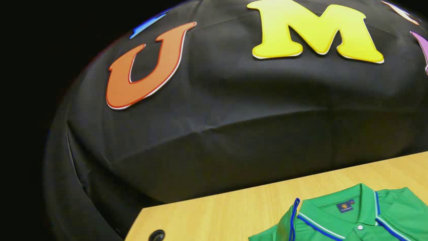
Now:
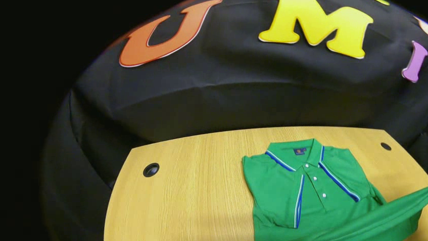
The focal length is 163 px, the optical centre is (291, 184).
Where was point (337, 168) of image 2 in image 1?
[401, 219]
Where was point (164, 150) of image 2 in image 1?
[172, 215]
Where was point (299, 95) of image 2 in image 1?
[327, 126]
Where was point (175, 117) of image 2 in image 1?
[179, 174]
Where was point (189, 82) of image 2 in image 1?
[183, 129]
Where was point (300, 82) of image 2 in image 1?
[323, 107]
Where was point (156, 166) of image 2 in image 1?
[162, 234]
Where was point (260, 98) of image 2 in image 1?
[278, 138]
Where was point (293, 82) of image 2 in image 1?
[315, 109]
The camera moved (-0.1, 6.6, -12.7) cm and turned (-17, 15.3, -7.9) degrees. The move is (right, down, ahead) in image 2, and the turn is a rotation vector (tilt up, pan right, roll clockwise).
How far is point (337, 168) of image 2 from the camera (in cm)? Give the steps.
In image 1: (401, 219)
Lens distortion: too large to triangulate
Estimated depth ≈ 41.6 cm
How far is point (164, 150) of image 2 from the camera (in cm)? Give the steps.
In image 1: (172, 215)
Lens distortion: too large to triangulate
Estimated depth ≈ 36.9 cm
